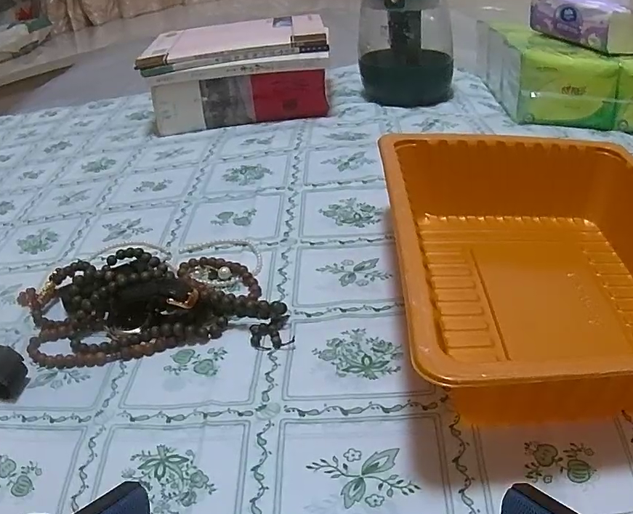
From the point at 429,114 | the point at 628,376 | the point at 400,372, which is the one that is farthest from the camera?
the point at 429,114

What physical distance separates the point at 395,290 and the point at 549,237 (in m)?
0.141

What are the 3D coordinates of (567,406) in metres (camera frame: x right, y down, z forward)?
(0.125, 0.070, 0.242)

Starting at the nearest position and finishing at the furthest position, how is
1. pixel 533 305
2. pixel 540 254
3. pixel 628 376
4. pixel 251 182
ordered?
pixel 628 376, pixel 533 305, pixel 540 254, pixel 251 182

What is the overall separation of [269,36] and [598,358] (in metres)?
0.573

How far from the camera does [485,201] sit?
422 millimetres

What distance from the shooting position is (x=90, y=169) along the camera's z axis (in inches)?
23.96

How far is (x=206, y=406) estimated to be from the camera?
0.290 m

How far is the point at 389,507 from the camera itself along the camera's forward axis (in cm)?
22.9

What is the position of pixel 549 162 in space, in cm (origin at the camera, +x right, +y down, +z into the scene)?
(18.6, -8.3, 40.9)

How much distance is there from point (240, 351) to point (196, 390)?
3.9 centimetres

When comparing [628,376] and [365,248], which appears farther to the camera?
[365,248]

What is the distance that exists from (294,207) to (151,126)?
1.148ft

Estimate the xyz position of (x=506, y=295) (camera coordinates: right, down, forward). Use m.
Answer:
(0.126, 0.023, 0.344)

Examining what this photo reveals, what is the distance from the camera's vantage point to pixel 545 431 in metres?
0.251

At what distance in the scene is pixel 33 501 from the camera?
0.243m

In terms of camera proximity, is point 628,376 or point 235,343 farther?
point 235,343

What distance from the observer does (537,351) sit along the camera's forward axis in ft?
0.985

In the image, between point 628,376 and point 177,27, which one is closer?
point 628,376

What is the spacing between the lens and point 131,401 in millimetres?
300

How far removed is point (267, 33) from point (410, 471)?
587 mm

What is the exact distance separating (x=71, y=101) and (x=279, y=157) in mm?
547

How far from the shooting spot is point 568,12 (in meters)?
0.609
